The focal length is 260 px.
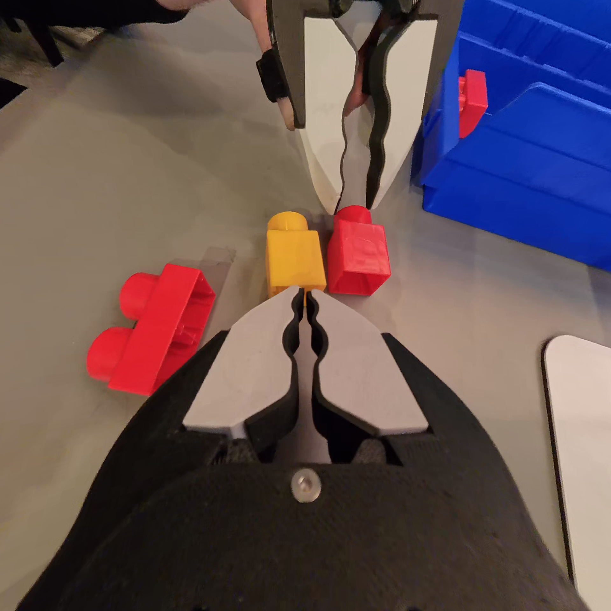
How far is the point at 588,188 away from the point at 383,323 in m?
0.16

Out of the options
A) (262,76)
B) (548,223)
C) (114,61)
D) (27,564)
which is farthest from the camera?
(114,61)

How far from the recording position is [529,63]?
10.22 inches

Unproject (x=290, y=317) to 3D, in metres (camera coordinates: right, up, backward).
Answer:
(-0.006, -0.005, -0.103)

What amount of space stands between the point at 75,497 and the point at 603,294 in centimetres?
39.6

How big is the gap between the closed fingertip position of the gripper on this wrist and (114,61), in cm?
28.0

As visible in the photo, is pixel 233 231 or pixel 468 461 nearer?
pixel 468 461

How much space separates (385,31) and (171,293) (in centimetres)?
18.0

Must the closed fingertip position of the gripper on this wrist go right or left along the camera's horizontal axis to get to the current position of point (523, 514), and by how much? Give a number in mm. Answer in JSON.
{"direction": "right", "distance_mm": 42}

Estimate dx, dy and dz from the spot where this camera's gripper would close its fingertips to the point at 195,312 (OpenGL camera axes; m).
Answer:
(-0.066, -0.012, -0.009)

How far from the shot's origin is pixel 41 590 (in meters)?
0.04

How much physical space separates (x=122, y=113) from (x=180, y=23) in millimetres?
149

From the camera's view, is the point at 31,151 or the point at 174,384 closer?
the point at 174,384

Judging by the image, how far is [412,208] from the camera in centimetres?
22.5

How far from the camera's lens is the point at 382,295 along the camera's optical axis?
18.6 cm

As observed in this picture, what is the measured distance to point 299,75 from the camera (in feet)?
0.41

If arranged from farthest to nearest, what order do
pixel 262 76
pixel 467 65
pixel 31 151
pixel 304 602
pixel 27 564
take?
pixel 467 65
pixel 31 151
pixel 262 76
pixel 27 564
pixel 304 602

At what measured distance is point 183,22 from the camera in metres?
0.27

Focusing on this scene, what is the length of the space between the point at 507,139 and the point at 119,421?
268 mm

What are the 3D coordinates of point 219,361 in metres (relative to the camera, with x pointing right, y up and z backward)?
(-0.028, -0.018, -0.083)

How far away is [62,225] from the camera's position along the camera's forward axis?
163mm

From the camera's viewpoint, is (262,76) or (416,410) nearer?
(416,410)

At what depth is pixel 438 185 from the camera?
0.647ft

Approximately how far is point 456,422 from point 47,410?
0.18m

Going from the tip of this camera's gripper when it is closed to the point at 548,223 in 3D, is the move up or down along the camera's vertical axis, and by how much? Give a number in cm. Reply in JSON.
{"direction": "up", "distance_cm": 5.8}

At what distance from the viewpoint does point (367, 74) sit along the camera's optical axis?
0.16 meters

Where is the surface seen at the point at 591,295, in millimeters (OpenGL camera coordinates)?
(249, 8, -224)
